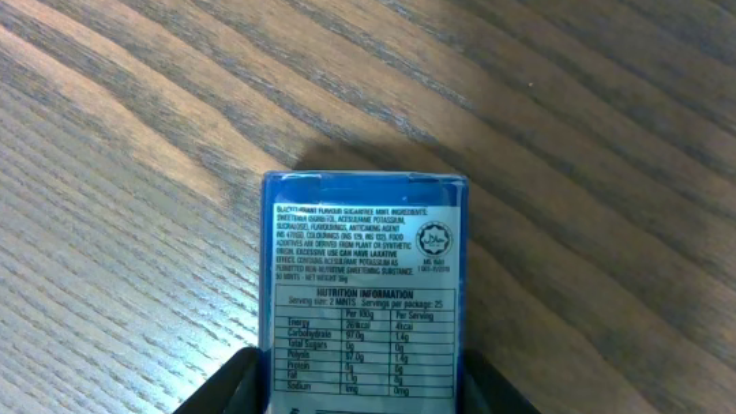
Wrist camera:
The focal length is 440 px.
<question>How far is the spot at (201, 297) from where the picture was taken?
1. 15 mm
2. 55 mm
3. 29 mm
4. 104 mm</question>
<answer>4. 104 mm</answer>
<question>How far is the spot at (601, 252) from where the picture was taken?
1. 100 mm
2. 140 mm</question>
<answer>1. 100 mm</answer>
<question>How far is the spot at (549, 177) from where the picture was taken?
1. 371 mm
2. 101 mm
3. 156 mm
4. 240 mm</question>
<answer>2. 101 mm</answer>
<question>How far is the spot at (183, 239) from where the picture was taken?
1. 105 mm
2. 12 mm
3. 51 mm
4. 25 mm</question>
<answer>1. 105 mm</answer>
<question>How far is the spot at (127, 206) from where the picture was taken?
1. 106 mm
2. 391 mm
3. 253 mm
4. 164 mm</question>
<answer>1. 106 mm</answer>
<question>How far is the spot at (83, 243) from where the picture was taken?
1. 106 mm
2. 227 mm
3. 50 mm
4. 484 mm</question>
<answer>1. 106 mm</answer>
